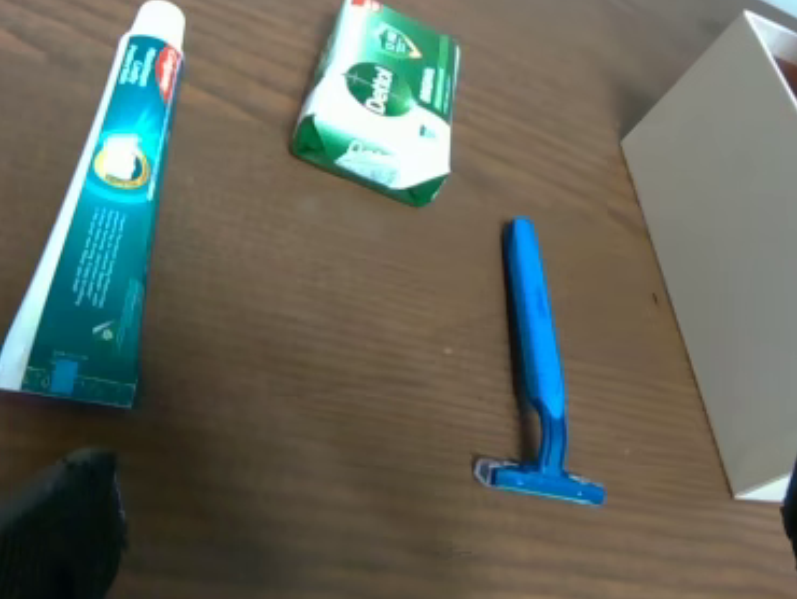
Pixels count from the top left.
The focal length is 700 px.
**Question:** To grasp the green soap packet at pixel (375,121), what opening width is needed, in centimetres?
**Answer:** 5.5 centimetres

